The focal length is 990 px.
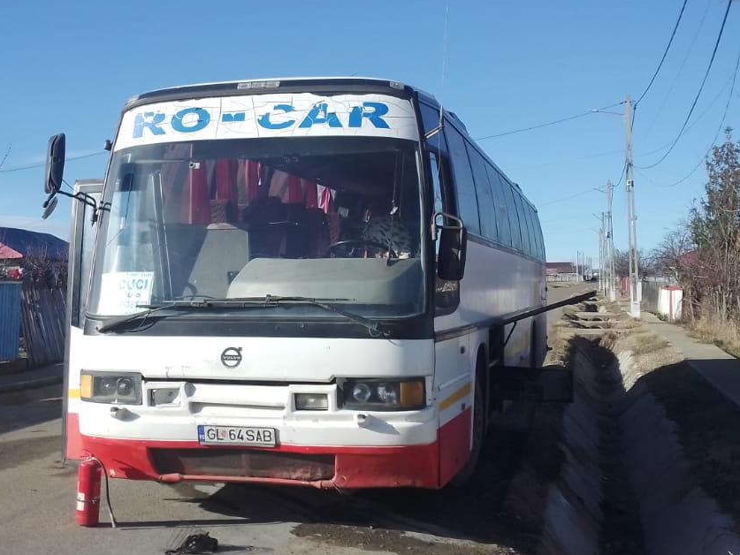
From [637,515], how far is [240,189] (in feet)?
26.1

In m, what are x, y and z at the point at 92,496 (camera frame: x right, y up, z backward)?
(-1.98, -1.57, -6.89)

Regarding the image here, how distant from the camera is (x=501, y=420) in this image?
13986 mm

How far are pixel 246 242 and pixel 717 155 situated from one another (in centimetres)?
3357

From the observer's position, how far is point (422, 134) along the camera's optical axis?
23.0 feet

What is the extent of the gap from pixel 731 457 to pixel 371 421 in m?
6.50

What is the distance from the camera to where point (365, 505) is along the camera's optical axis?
7997 mm

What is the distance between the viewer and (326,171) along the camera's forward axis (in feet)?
22.5

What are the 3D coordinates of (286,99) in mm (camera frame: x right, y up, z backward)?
(-609, 1286, -7099)

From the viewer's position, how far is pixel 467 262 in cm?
791

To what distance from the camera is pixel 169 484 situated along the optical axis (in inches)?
320

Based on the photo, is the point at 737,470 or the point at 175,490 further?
the point at 737,470

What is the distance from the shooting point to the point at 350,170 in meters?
6.86

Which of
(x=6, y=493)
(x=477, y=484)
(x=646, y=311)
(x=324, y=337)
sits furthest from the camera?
(x=646, y=311)

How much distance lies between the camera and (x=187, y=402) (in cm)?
642

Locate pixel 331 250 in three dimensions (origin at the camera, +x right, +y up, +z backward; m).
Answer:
(-0.26, 0.18, -6.68)

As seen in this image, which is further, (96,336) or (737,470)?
(737,470)

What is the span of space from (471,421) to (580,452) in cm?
724

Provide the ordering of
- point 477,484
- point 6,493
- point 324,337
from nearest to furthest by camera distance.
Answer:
1. point 324,337
2. point 6,493
3. point 477,484

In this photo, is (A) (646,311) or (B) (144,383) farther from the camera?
(A) (646,311)

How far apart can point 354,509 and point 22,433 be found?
5754mm

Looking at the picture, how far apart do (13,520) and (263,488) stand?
2.14m

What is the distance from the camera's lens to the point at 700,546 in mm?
8995
